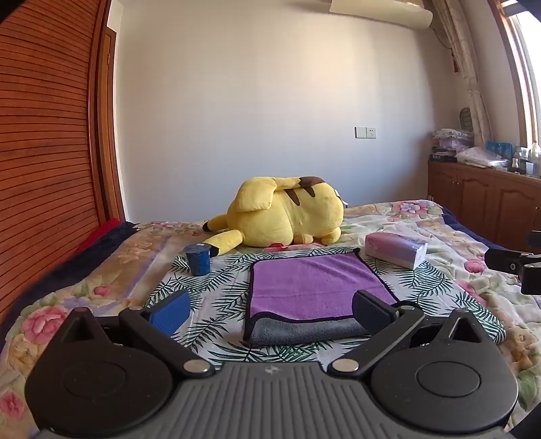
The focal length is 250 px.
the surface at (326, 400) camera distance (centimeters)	5
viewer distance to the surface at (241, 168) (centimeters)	172
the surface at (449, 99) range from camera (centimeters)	152
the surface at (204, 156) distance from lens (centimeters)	168
